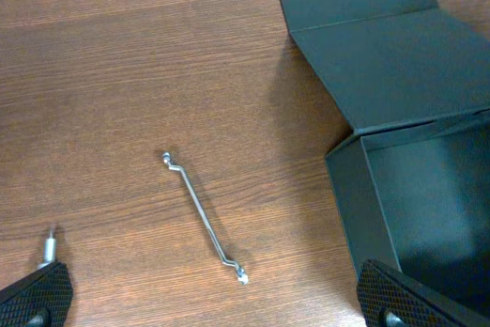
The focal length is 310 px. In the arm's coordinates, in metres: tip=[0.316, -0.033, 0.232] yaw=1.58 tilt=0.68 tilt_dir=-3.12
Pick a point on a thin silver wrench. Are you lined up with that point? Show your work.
Thin silver wrench: at (229, 262)
Going straight down, the gripper lands at: (216, 251)
Error right in the image ~ 0.014 m
Error up in the image ~ -0.010 m
Image right, in the arm's axes = (cos(yaw), sin(yaw)) = (cos(1.58), sin(1.58)) = (-0.009, 1.000)
Image up, in the arm's axes = (-sin(yaw), cos(yaw)) = (-1.000, -0.009)
Move = error right * image right + error up * image up = 0.014 * (-0.009, 1.000) + (-0.010) * (-1.000, -0.009) = (0.010, 0.014) m
Target = tip + move = (0.316, -0.033) + (0.010, 0.014) = (0.326, -0.019) m
Length of the move = sqrt(0.010**2 + 0.014**2) = 0.017 m
Lined up (within 0.02 m)? 0.017 < 0.02, so yes
